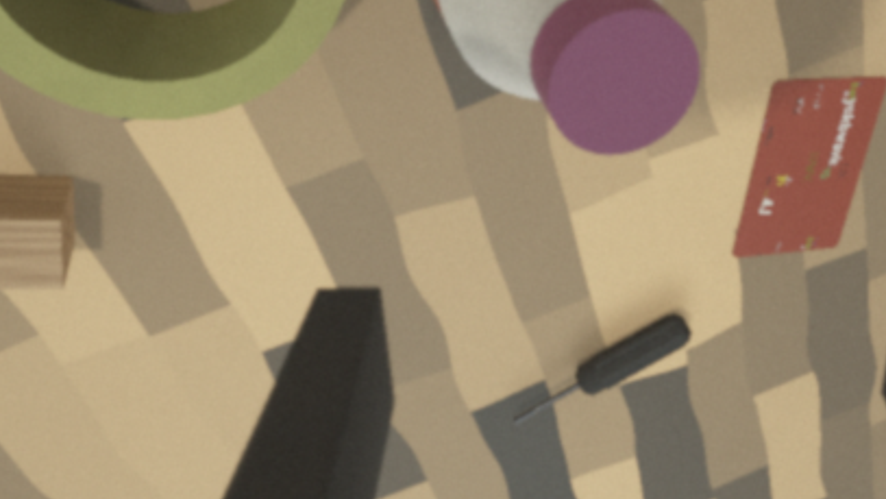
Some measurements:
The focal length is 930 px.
> does the gripper need to shift right to line up with the card
yes
> What distance lies between the cube and the tips of the gripper, in inches?
9.3 inches
> left or right to line up w/ the roll of tape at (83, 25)?
left
> Robot, how far are your fingertips from the spot at (741, 92), in inches?
10.2 inches
> What is the depth gap between the gripper fingertips and the card, along the approach direction only, in inches?
9.9 inches
> you're the gripper. is the screwdriver less than 6 inches from your fingertips?
no
